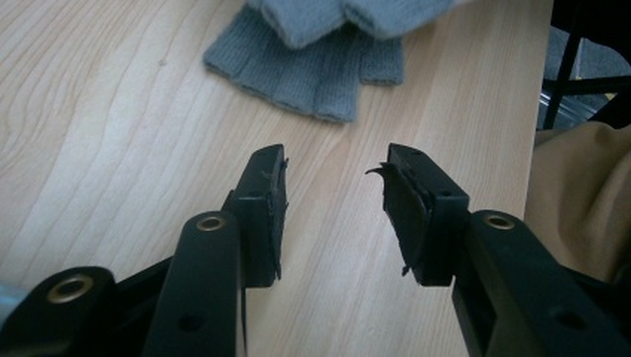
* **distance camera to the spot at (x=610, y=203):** 8 inches
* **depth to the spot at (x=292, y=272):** 6 inches
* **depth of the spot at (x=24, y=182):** 6 inches
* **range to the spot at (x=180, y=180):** 6 inches
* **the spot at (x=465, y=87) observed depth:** 9 inches
